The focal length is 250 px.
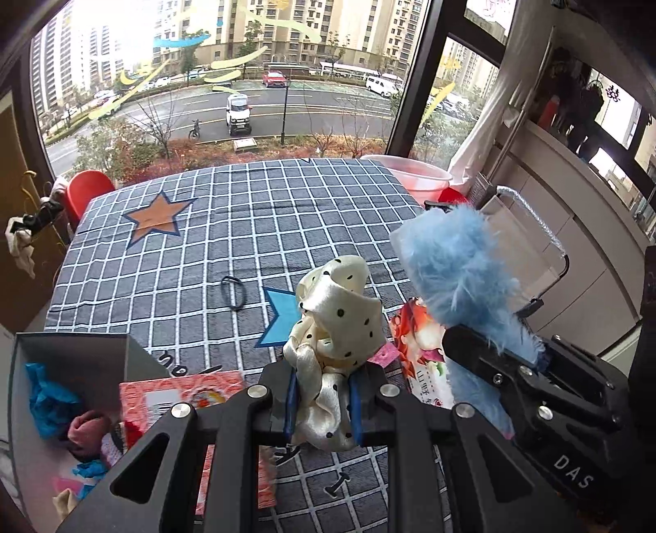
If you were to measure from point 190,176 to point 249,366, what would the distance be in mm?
430

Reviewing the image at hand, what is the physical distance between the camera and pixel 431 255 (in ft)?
0.35

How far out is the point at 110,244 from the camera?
325mm

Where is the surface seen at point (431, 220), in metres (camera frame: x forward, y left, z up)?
(0.114, -0.054, 0.030)

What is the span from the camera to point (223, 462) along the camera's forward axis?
1.87 inches

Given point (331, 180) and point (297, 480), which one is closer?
point (297, 480)

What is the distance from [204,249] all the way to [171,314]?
0.379 ft

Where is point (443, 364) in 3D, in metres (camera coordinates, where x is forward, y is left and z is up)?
(0.226, -0.124, -0.086)

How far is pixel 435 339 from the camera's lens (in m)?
0.24

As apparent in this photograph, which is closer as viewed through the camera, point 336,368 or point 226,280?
point 336,368

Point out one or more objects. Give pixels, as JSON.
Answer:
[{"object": "open grey box", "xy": [78, 357]}, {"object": "thin black hair tie", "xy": [233, 292]}]

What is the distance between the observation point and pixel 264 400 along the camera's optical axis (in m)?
0.07

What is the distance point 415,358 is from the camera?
0.835 ft

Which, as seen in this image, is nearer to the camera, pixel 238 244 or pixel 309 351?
pixel 309 351

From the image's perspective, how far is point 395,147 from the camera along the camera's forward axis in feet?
3.43

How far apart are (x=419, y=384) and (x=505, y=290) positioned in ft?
0.60

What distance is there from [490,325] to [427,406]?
0.180 ft

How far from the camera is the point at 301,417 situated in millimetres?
85
